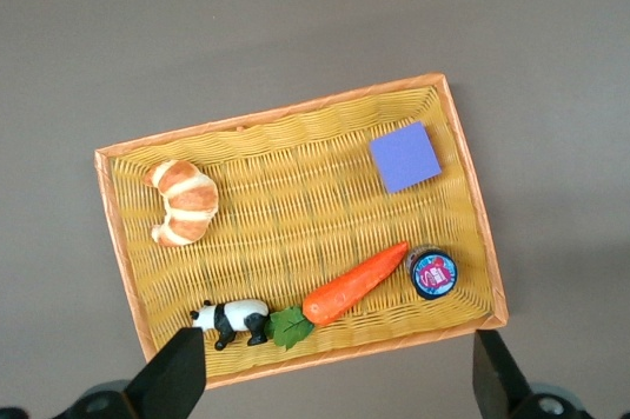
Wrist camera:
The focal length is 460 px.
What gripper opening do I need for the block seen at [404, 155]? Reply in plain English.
Edge to edge, the block seen at [404, 155] spans 6.0 cm.
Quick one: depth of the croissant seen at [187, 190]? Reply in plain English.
The croissant seen at [187, 190] lies at roughly 50.4 cm from the camera.
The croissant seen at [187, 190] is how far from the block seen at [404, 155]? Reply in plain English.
The real-world distance between the block seen at [404, 155] and the croissant seen at [187, 190] is approximately 24.2 cm.
